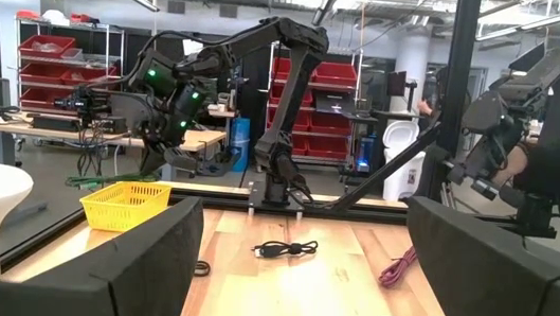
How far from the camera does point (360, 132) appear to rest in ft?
13.207

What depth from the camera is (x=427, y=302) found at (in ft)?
1.579

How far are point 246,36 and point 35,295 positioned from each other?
0.677 m

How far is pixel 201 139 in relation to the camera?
2.139 metres

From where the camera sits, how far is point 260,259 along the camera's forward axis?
56.2 centimetres

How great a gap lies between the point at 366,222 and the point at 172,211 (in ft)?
2.418

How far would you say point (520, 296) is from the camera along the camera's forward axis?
65 millimetres

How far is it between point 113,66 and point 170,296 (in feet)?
16.549

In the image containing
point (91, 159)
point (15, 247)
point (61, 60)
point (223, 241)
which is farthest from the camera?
point (61, 60)

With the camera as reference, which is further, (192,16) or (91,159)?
(192,16)

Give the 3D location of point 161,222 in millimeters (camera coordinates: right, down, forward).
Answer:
(-29, 16, 84)

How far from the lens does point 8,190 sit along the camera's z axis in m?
0.306

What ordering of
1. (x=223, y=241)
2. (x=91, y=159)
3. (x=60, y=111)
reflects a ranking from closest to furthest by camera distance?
(x=223, y=241) → (x=91, y=159) → (x=60, y=111)

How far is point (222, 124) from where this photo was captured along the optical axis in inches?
164.46

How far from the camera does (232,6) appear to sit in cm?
485.2

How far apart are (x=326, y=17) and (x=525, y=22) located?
104.67 inches

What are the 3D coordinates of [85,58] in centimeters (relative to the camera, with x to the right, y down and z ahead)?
(-252.3, -128.1, 437.0)

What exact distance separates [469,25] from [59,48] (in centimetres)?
496.9

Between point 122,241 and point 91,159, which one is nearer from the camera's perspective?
point 122,241

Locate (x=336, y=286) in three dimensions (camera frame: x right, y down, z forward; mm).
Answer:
(82, 188, 503)

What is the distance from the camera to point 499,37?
4809 millimetres

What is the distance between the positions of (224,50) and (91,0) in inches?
202.49

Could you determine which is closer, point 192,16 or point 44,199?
point 44,199
